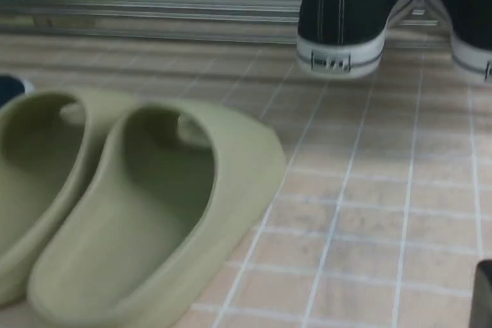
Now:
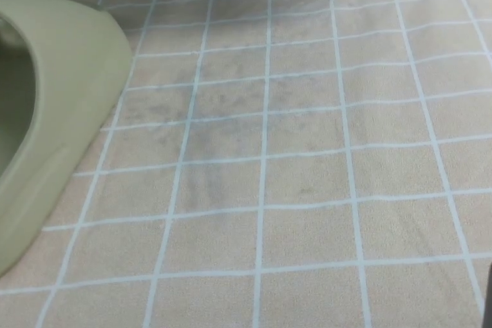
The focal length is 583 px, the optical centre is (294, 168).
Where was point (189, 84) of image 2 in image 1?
[332, 202]
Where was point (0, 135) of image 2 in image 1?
[169, 215]
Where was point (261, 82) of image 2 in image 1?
[400, 213]
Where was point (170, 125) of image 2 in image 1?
[312, 236]
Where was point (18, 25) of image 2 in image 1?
[211, 127]
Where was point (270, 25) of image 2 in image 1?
[412, 163]
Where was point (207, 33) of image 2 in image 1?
[353, 160]
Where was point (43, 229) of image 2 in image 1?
[192, 306]
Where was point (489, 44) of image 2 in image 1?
out of view
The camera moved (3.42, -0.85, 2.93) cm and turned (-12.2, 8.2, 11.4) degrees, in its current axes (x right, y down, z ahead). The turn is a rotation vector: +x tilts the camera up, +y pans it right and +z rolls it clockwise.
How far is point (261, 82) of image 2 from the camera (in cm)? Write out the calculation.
Match in image 1: (400, 213)
Lens distortion: small
Without the rotation = (400, 213) rotated by (12.2, -8.2, -11.4) degrees = (311, 76)
Parallax in x = 311 - 261 = 50 px
Pixels from centre = 311 - 294 = 17 px
Depth = (focal length · move right - pixels from centre · move ahead) / parallax = (583 · 3.42 - 17 · 2.93) / 50 = (1993.86 - 49.81) / 50 = 1944.05 / 50 = 38.9 cm
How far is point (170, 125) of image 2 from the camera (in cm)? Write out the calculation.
Match in image 1: (312, 236)
Lens distortion: small
Without the rotation = (312, 236) rotated by (12.2, -8.2, -11.4) degrees = (229, 115)
Parallax in x = 229 - 170 = 59 px
Pixels from centre = 229 - 294 = -65 px
Depth = (focal length · move right - pixels from centre · move ahead) / parallax = (583 · 3.42 - (-65) · 2.93) / 59 = (1993.86 - (-190.45)) / 59 = 2184.31 / 59 = 37.0 cm
